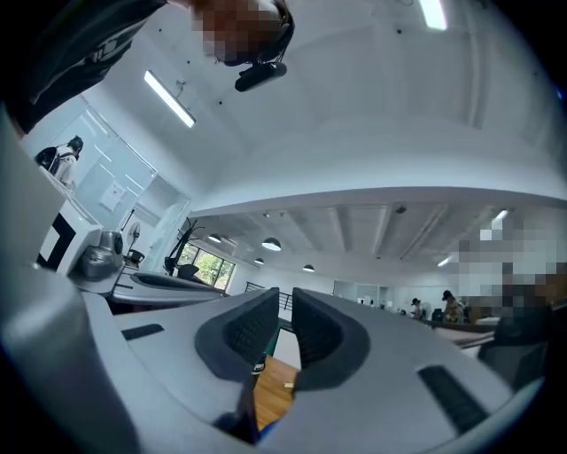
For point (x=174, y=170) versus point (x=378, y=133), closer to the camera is point (x=378, y=133).
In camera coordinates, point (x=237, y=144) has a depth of 2.6 metres.
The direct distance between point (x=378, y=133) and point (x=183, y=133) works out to 3.5 metres.
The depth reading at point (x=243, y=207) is 1.9 metres.
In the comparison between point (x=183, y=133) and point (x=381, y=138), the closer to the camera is point (x=381, y=138).
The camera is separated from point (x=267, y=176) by 1.8 metres.
